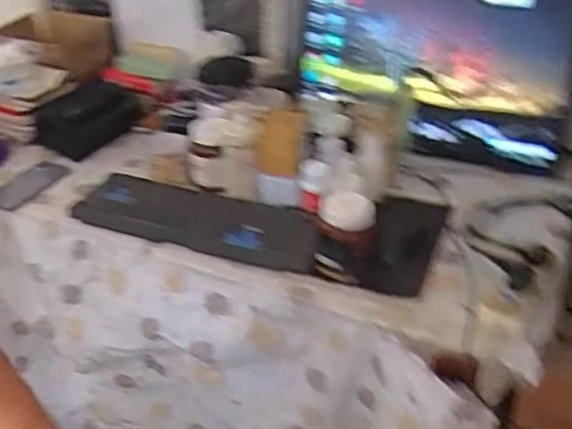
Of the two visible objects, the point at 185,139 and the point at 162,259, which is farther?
the point at 185,139

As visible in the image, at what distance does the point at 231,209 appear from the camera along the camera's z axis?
1076 mm

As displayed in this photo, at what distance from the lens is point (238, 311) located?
94.9cm

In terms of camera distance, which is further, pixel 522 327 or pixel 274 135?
pixel 274 135

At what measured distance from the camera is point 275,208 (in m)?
1.074

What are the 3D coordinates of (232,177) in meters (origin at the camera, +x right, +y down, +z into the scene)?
(-0.092, -0.062, 1.111)

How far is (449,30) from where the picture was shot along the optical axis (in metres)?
1.203

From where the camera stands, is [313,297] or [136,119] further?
[136,119]

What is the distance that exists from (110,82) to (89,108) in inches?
4.31

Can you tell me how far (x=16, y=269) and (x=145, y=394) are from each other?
1.041ft

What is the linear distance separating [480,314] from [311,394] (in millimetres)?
283

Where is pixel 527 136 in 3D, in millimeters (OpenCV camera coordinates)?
(437, -141, 1220)

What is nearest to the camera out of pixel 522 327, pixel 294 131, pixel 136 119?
pixel 522 327

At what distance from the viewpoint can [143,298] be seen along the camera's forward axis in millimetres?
1000

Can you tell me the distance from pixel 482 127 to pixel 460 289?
17.30 inches

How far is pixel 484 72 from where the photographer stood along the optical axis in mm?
1211

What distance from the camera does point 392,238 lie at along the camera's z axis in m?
1.010

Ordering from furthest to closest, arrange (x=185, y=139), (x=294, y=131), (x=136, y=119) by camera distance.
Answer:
(x=136, y=119), (x=185, y=139), (x=294, y=131)

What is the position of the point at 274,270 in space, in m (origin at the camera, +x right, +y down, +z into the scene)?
(-0.017, 0.083, 0.962)

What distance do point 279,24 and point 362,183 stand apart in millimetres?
501

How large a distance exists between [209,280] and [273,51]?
0.593 metres

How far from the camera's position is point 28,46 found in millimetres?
1344

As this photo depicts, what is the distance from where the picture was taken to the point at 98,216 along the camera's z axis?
107.4 cm
